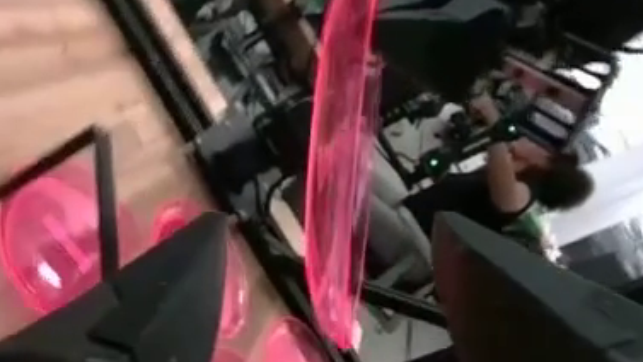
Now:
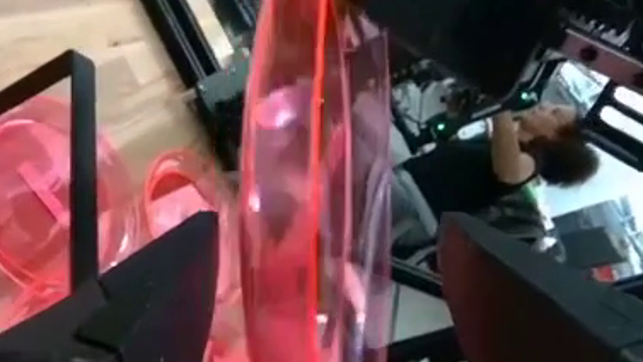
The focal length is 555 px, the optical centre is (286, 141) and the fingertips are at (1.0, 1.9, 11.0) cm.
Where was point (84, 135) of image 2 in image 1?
[107, 192]
